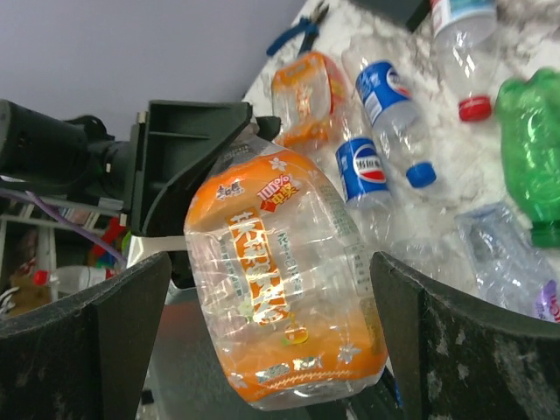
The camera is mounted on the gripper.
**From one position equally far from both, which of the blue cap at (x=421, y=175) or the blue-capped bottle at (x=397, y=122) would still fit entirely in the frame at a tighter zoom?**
The blue cap

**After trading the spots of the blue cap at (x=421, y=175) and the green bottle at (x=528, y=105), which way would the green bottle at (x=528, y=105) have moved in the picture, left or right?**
Left

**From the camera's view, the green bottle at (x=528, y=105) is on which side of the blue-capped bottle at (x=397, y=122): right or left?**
Right

